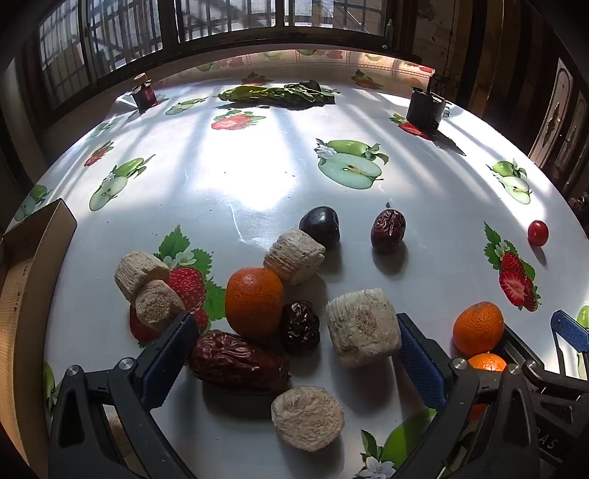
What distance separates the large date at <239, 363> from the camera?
3.1 in
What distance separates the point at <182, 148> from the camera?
8.9 in
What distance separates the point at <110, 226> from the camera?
6.1 in
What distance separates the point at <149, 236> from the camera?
5.8 in
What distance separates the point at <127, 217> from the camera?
6.3 in
